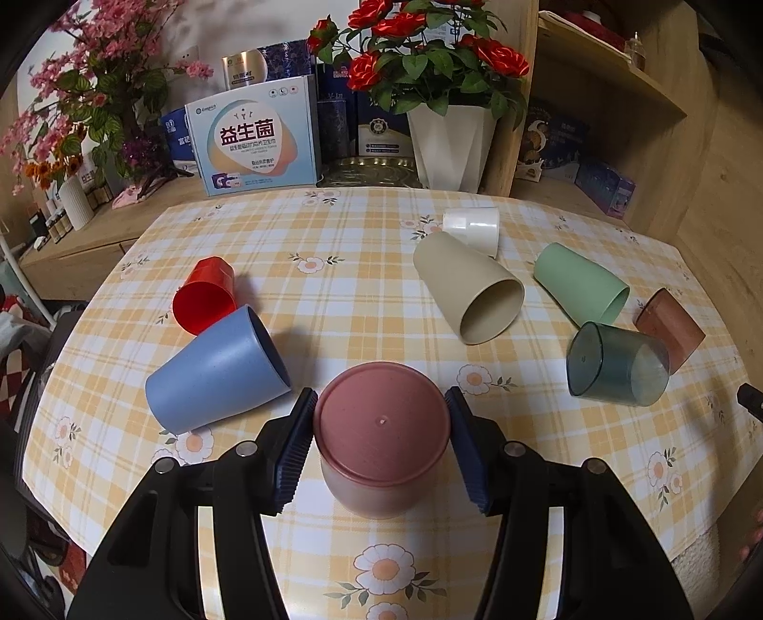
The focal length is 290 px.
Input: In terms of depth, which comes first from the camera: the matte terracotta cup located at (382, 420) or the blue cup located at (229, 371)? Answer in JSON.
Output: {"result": "matte terracotta cup"}
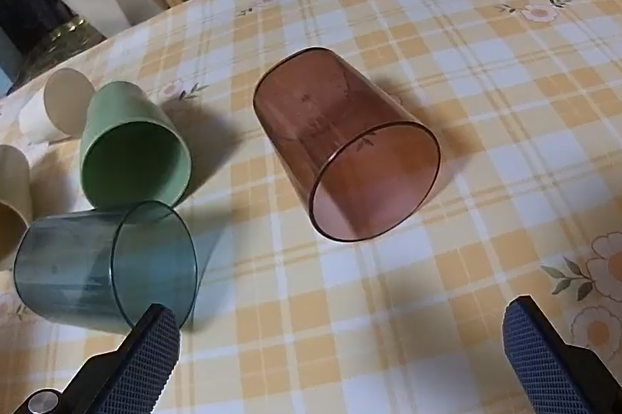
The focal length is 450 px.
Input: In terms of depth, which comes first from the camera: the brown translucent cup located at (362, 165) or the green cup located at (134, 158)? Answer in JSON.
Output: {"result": "brown translucent cup"}
